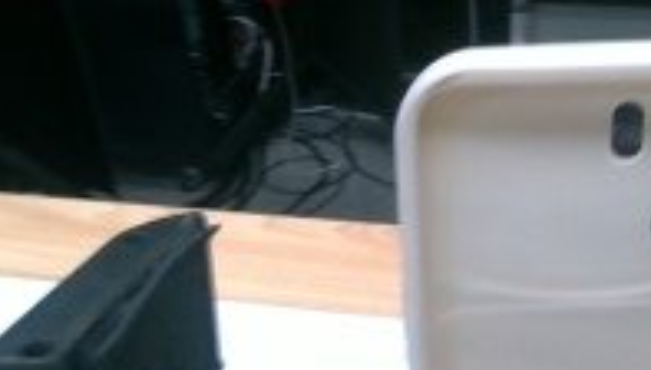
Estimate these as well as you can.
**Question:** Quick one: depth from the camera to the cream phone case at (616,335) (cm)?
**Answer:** approx. 16 centimetres

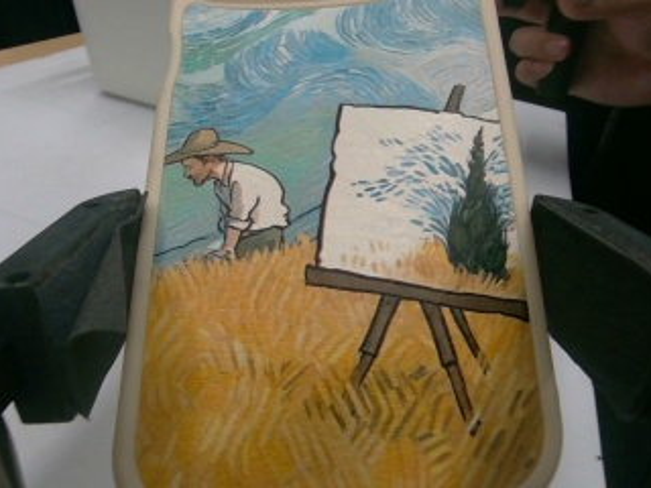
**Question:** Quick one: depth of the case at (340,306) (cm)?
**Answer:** approx. 8 centimetres

